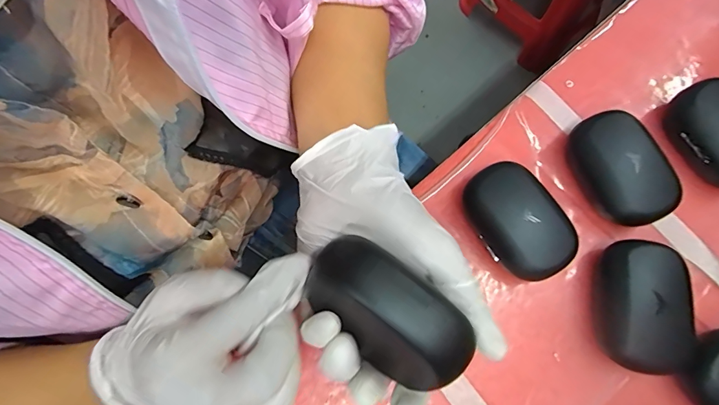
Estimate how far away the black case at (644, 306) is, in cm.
27.0
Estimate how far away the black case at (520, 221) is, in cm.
28.4
